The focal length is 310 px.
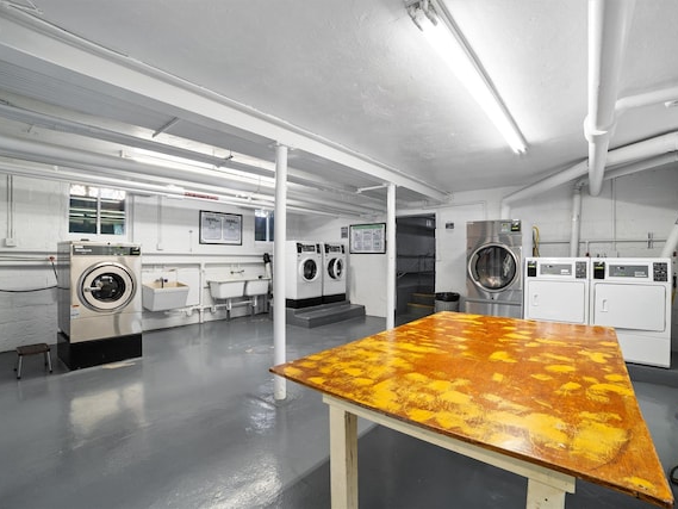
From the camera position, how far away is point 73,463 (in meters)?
2.09

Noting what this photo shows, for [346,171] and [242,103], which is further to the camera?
[346,171]

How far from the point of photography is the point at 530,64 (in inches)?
79.8

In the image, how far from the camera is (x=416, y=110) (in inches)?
106

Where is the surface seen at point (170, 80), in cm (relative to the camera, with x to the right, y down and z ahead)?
(-119, -124, 224)

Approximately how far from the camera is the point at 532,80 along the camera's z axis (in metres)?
2.20

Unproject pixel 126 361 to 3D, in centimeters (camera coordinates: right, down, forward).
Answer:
(-271, 137, 405)

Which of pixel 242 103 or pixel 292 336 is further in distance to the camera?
pixel 292 336

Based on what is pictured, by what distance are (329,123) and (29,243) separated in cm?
473

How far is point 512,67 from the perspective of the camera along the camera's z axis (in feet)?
6.77

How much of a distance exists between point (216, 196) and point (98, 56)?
132 inches

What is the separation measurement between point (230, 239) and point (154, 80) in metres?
4.87

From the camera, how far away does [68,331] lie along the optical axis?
3.80 meters

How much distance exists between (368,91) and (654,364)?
4.19m

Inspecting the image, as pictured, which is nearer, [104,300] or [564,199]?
[104,300]

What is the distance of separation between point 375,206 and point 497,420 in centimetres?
600

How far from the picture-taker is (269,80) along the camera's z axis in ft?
7.53

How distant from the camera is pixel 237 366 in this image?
12.6 feet

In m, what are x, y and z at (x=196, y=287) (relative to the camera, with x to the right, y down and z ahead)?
(-2.83, 0.66, 6.24)

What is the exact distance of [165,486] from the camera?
1.86 meters

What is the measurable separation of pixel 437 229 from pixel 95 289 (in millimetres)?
5673

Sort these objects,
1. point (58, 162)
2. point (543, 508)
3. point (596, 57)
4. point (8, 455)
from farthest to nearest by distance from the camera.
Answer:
point (58, 162)
point (8, 455)
point (596, 57)
point (543, 508)

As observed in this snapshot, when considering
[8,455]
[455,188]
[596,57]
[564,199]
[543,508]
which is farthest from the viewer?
[455,188]
